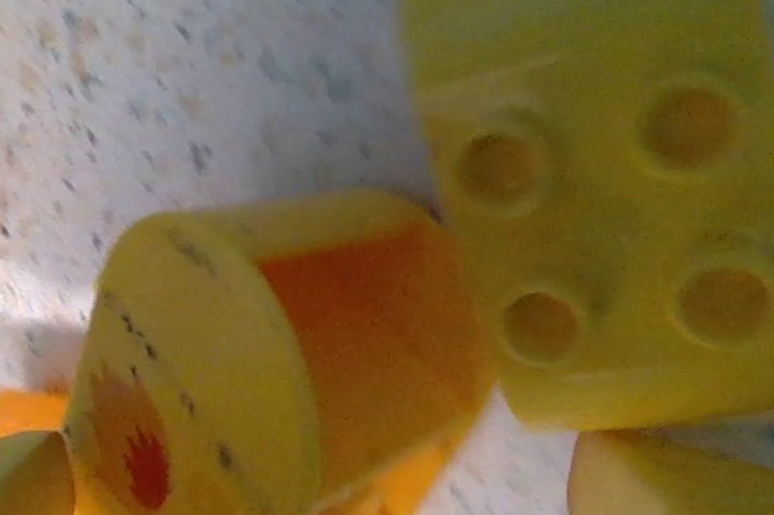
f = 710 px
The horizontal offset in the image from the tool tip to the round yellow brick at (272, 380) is 0.5 centimetres left.
